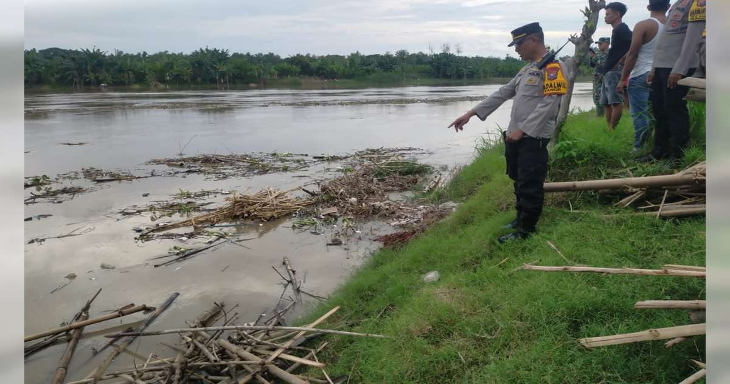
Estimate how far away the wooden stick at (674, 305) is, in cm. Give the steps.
Edges: (634, 304), (705, 304)
True size ~ 34.0 cm
Size in pixels = 705 - 634 = 71 px
Focal length ~ 530 px
Distance from the camera = focal length * true size / size in pixels = 530 * 34.0 / 71 = 253.8 cm
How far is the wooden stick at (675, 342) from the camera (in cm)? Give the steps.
Edges: (665, 347), (685, 337)
True size ~ 10.4 cm
Size in pixels = sqrt((685 - 665)**2 + (347 - 337)**2) = 22 px
Distance from the camera = focal length * true size / size in pixels = 530 * 10.4 / 22 = 250.5 cm
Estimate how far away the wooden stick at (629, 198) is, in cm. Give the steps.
Edges: (618, 206), (645, 190)
True size ~ 27.2 cm
Size in pixels = sqrt((645 - 618)**2 + (206 - 190)**2) = 31 px
Distance from the camera = focal length * true size / size in pixels = 530 * 27.2 / 31 = 465.0 cm
